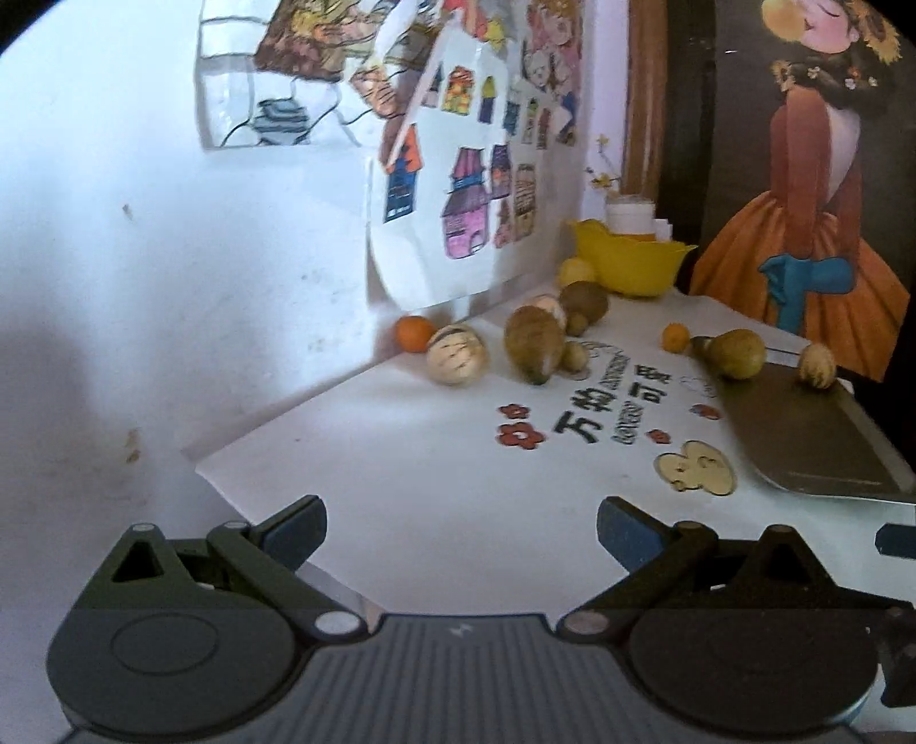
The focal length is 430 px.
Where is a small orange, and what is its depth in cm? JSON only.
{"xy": [415, 332], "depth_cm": 36.1}
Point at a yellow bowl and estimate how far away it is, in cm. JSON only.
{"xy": [631, 267], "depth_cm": 59.0}
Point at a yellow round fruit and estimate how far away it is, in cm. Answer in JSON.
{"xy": [577, 269], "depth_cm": 59.8}
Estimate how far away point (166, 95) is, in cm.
12.9
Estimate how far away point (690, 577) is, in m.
0.073
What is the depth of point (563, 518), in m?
0.216
